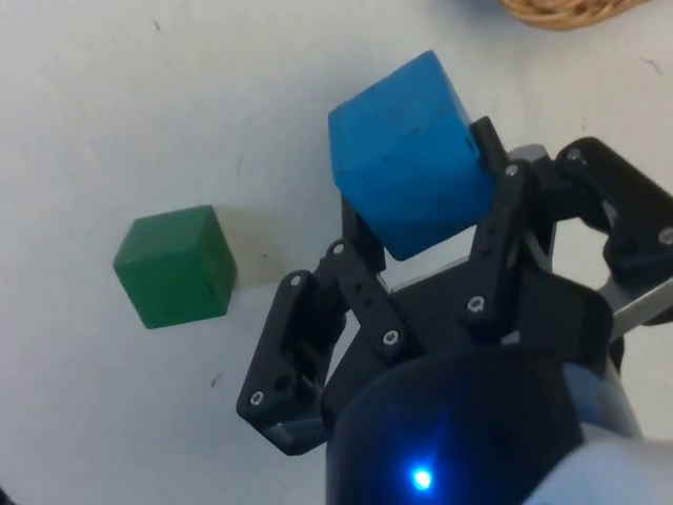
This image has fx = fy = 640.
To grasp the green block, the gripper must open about 2.7 inches.
